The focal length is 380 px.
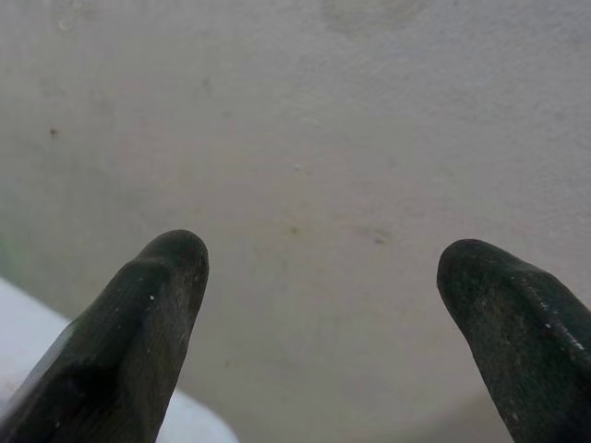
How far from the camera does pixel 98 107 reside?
38.2cm

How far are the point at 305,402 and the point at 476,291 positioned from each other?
43.7 cm

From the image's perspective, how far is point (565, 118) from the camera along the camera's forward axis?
0.693ft

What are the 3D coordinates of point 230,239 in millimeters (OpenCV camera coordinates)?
(-71, 19, 385)

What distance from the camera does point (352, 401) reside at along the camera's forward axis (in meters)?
0.42

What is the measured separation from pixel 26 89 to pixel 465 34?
0.46 m

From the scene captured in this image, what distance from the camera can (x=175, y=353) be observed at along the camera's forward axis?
0.08 meters

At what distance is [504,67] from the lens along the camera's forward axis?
212mm

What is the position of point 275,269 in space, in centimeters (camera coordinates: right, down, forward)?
(-2.4, 4.9, 37.7)

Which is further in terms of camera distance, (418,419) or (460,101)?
(418,419)

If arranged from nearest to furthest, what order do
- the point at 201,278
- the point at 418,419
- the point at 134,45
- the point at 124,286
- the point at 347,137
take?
1. the point at 124,286
2. the point at 201,278
3. the point at 347,137
4. the point at 134,45
5. the point at 418,419

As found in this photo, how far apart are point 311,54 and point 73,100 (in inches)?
11.20

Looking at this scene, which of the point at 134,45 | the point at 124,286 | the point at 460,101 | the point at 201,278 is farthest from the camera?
the point at 134,45

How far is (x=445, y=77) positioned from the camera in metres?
0.23

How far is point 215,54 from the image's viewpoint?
29.1cm

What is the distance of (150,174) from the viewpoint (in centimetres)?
39.4

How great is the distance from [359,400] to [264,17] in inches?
15.17

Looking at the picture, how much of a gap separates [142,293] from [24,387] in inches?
0.83

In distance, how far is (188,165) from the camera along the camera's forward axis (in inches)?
14.26

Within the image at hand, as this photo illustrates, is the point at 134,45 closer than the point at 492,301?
No

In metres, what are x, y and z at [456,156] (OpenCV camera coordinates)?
(0.104, -0.043, 0.247)

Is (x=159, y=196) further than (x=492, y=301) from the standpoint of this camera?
Yes

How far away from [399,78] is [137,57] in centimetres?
23.0
